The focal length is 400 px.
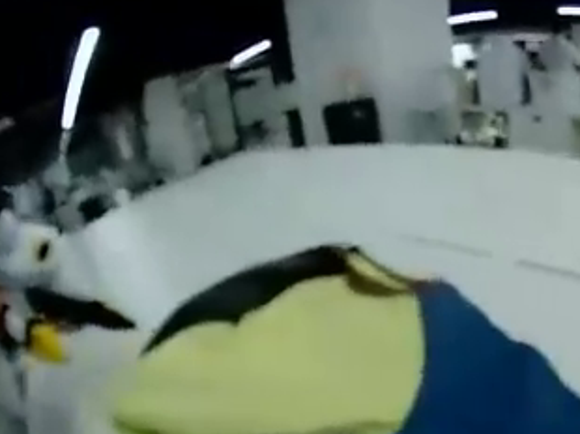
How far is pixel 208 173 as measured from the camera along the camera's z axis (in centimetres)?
179.4

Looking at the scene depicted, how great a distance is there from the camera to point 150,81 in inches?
225.35

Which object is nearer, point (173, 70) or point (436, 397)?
point (436, 397)

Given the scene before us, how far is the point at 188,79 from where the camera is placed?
6022 millimetres

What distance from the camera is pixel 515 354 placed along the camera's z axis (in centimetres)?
25.4

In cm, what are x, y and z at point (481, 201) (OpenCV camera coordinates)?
(32.5, -3.6, 62.1)

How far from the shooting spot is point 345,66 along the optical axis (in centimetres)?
295.1

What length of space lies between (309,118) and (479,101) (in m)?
1.530

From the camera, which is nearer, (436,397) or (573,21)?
(436,397)

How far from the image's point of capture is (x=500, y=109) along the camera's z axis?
7.247ft

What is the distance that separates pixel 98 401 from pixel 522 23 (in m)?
6.479

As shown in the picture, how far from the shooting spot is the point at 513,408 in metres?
0.210

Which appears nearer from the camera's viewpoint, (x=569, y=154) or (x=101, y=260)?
(x=101, y=260)

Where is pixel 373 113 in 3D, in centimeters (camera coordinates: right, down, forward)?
(56.4, -77.7, 280.6)

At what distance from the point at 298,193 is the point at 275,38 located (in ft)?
9.965

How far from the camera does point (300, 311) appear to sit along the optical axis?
411 mm

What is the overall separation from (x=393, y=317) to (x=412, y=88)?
9.540 feet

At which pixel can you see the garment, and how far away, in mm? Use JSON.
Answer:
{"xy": [279, 360], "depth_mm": 329}
